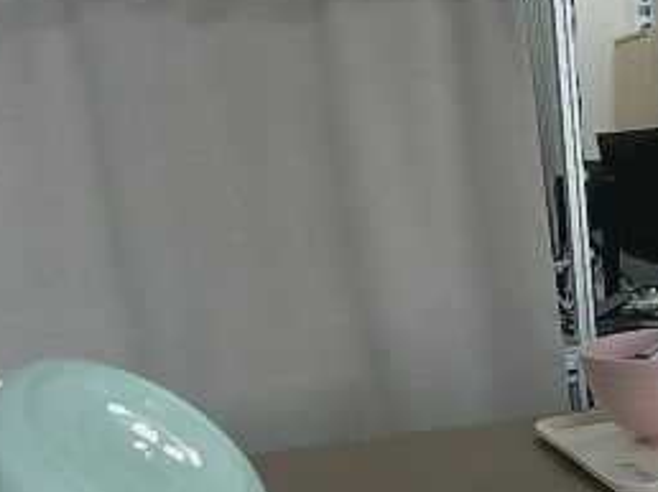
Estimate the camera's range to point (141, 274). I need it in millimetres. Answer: 1917 millimetres
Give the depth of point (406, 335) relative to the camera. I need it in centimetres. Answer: 194.4 centimetres
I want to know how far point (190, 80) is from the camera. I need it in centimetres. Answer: 192.6 centimetres
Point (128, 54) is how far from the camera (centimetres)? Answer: 191.7 centimetres
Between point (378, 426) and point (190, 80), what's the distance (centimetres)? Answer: 62.9 centimetres
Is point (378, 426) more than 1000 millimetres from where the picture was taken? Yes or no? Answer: Yes
